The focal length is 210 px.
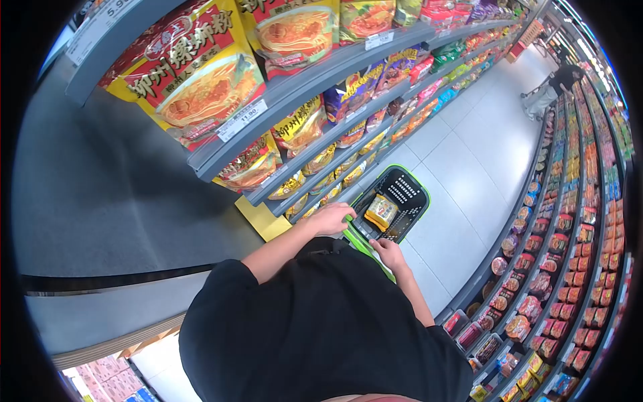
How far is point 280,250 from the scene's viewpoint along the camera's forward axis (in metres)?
0.487

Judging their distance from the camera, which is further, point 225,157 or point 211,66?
point 225,157

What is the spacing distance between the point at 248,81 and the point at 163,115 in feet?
0.533

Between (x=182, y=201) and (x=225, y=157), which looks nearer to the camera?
(x=225, y=157)

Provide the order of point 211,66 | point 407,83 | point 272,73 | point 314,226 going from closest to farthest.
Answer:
point 211,66
point 272,73
point 314,226
point 407,83

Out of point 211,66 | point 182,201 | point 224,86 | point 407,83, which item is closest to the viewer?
point 211,66

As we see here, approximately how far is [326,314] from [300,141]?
1.452 feet

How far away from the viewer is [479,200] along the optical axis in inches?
66.18

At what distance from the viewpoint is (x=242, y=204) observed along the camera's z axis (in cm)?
112.3

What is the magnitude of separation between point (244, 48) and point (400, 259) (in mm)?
669

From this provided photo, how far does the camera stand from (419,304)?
49.2 centimetres

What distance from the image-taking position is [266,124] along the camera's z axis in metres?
0.368

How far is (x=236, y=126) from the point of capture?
327 mm

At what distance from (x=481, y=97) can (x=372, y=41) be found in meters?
2.646

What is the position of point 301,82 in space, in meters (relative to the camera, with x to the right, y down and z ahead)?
(-0.049, -0.242, 0.352)

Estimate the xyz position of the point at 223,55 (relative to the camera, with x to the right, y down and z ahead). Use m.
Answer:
(-0.148, -0.215, 0.209)

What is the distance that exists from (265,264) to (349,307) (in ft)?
0.827

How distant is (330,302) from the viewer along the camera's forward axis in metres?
0.273

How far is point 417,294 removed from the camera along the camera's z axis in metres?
0.525

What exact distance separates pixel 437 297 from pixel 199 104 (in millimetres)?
1971

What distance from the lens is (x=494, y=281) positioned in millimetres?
1363

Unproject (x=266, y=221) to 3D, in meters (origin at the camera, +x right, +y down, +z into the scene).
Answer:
(-0.343, 0.094, 1.153)

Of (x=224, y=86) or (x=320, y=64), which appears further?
(x=320, y=64)
